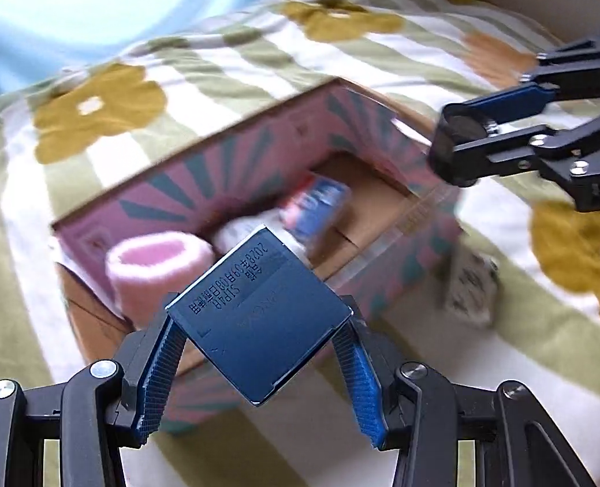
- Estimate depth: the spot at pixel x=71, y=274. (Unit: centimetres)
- 22.6cm
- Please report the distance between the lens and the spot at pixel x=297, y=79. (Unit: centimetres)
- 55.6cm
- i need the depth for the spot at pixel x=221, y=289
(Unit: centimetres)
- 9.3cm
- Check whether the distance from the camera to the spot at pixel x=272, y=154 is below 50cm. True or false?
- true
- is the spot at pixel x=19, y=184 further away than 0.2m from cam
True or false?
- true
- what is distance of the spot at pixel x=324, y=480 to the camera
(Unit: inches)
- 8.9in
